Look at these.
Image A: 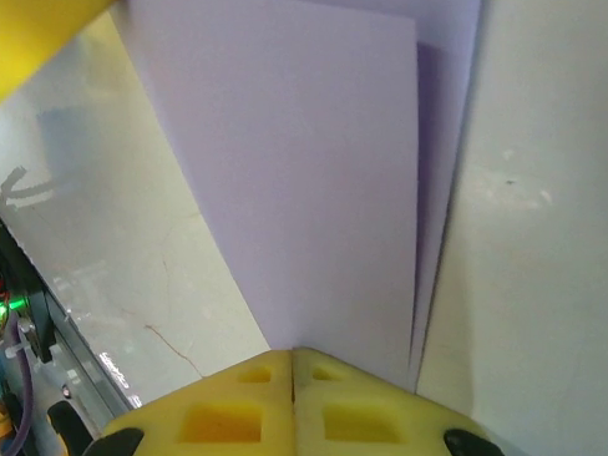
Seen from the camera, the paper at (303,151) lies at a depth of 7.5 centimeters.
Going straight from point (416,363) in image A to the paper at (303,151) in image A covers 3.5 centimeters.
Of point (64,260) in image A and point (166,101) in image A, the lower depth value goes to point (166,101) in image A.
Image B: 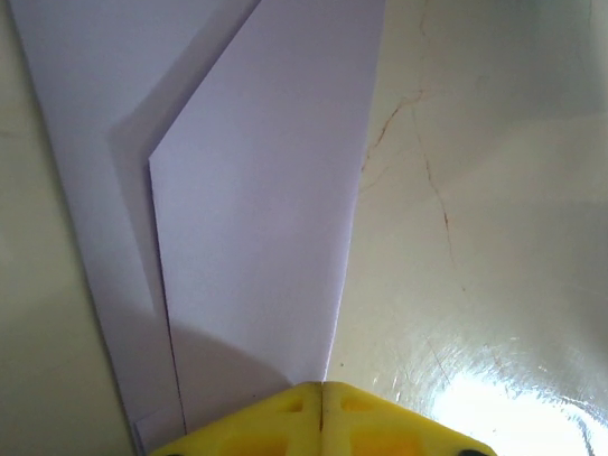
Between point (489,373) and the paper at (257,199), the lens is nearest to the paper at (257,199).
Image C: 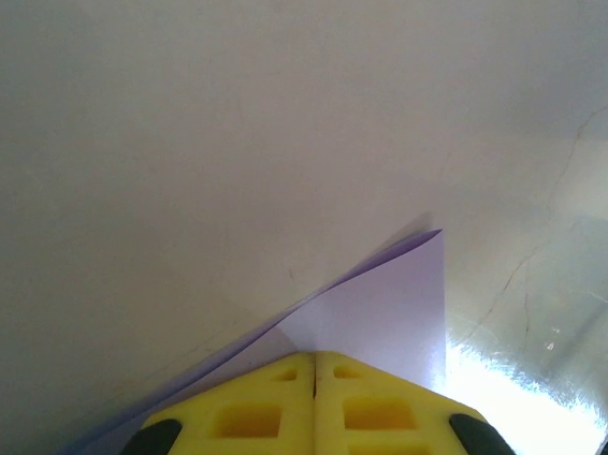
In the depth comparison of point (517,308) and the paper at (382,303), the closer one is the paper at (382,303).
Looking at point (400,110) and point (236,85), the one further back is point (400,110).
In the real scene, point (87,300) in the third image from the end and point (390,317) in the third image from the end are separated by 17.8 centimeters, point to point.
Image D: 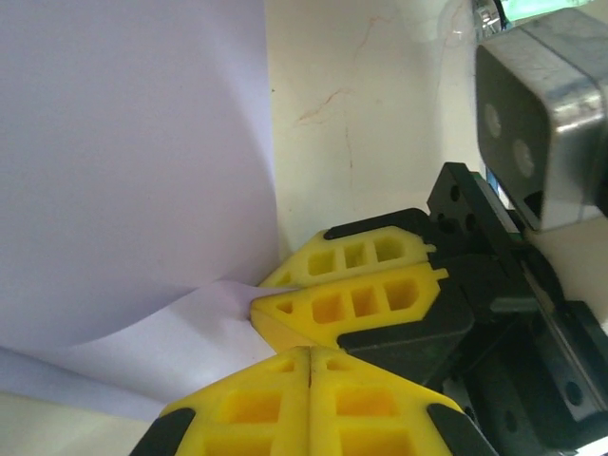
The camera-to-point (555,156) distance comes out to 7.6 centimeters.
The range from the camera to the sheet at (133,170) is 9.9 centimeters.
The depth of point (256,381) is 7.3 centimeters.
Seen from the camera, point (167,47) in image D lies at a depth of 10.4 centimeters.
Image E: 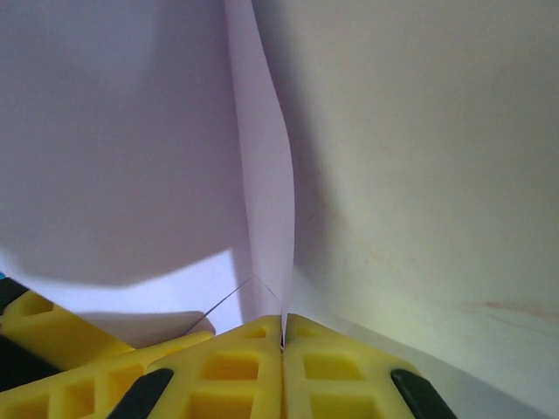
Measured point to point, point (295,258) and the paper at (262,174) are 2.6 centimeters apart.
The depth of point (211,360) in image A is 13.0 centimeters.
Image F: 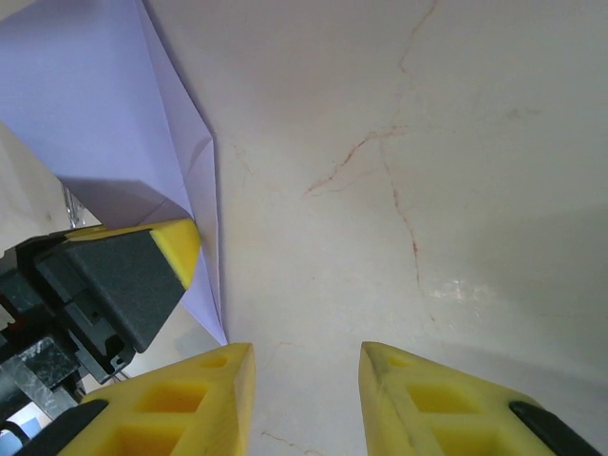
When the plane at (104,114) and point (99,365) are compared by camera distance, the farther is the plane at (104,114).
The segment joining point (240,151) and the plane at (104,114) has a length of 8.7 centimeters.
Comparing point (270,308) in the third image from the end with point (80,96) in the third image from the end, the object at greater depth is point (270,308) in the third image from the end.
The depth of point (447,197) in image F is 9.7 centimeters.
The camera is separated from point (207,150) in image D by 11.7 centimeters.
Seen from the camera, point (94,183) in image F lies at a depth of 19.3 centimeters.
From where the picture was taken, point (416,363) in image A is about 7.2 centimeters away.
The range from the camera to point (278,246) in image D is 14.8 centimeters.
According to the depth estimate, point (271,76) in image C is 7.0 centimeters from the camera.
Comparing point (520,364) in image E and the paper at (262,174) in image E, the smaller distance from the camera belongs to point (520,364) in image E.
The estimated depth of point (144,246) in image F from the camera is 17.3 centimeters.
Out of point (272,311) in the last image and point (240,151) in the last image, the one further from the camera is point (272,311) in the last image.
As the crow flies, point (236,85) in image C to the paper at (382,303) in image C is 6.4 centimeters.
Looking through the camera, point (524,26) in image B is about 14.5 centimeters away.
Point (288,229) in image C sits 8.1 centimeters from the camera.
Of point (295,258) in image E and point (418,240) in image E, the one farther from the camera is point (295,258) in image E.
